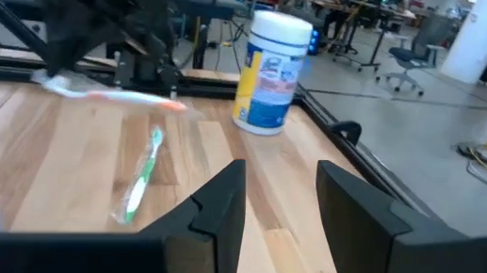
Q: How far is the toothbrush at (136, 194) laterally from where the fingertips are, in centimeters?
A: left by 15.5
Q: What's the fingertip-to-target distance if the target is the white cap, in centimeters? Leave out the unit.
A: 43.3
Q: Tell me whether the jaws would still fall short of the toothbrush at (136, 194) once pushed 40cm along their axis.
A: No.
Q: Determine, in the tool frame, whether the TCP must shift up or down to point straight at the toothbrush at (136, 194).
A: down
